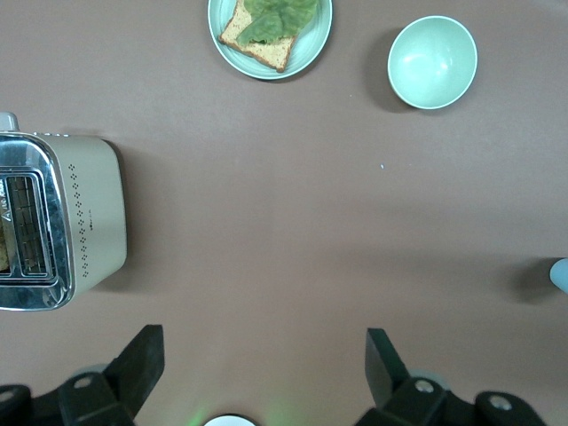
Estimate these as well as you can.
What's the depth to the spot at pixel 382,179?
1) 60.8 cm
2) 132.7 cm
1
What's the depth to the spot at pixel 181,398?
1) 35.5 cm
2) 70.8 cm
2
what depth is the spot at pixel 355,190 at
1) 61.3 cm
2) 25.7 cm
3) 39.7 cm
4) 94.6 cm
1
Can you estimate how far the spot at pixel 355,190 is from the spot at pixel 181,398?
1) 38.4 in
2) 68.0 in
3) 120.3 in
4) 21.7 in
4
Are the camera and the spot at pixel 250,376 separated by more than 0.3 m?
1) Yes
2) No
1
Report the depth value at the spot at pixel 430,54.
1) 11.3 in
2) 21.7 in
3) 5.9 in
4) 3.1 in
2
